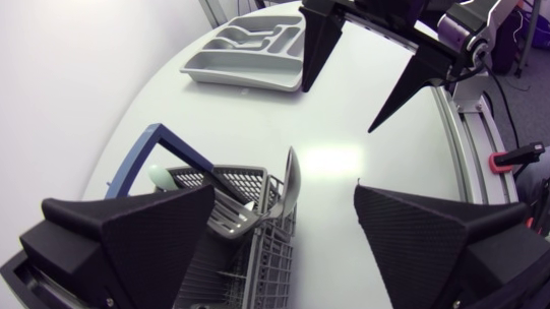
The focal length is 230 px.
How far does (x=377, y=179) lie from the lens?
11.97 inches

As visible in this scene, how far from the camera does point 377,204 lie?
3.25 inches

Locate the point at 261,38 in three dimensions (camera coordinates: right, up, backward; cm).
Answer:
(-4.0, 33.2, -60.1)

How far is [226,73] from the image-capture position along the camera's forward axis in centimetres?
47.8

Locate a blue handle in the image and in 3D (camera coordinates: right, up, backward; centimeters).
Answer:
(150, 136), at (-10.2, 1.2, -17.0)

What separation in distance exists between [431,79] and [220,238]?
0.903 ft

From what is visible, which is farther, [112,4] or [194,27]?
[194,27]

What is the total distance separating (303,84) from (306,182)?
0.548 feet

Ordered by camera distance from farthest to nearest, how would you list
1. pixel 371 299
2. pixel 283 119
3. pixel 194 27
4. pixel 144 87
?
pixel 194 27 → pixel 144 87 → pixel 283 119 → pixel 371 299

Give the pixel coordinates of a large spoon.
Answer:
[288, 183]

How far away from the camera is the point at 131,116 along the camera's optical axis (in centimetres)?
63.7

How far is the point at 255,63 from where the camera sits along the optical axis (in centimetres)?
51.9

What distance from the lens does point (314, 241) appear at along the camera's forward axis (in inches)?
11.35

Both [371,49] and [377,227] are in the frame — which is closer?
[377,227]

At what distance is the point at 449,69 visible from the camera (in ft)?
0.441

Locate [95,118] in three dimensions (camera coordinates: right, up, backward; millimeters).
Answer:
(-584, 98, -573)

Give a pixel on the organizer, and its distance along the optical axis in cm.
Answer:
[244, 52], 50.7 cm

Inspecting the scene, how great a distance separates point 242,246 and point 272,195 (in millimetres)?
96

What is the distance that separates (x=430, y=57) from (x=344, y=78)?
308 mm

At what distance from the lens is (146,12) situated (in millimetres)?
708
